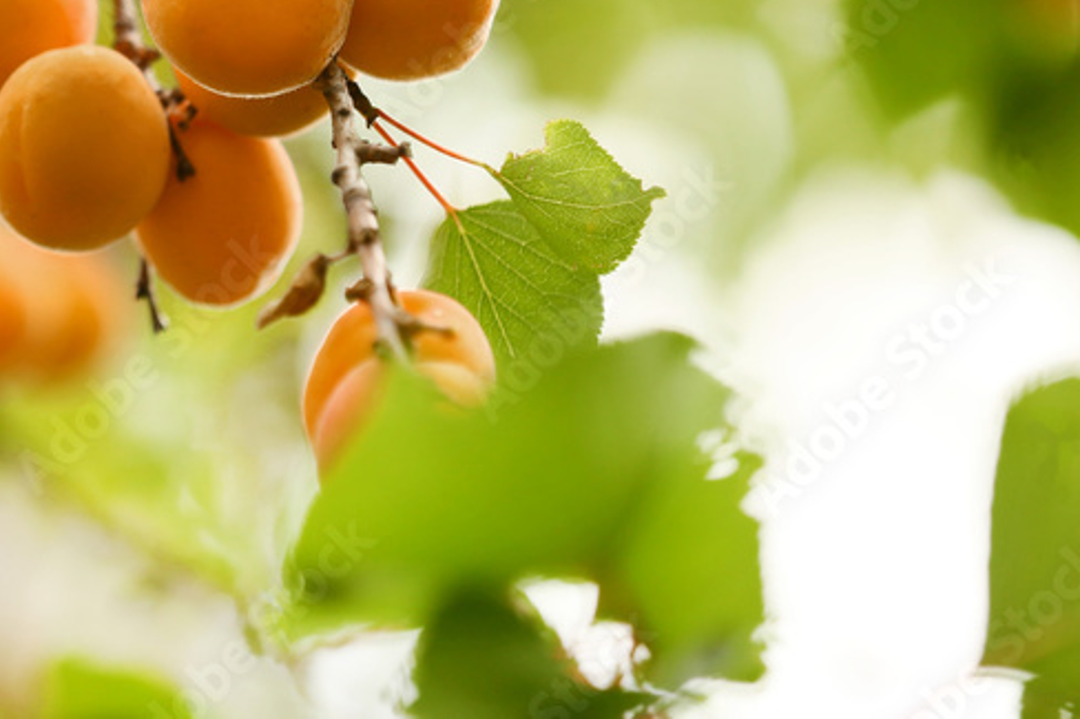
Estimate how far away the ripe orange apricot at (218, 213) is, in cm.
161.0
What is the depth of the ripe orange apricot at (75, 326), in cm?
182.5
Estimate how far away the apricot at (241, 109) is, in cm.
160.3
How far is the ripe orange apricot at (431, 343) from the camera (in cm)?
157.2
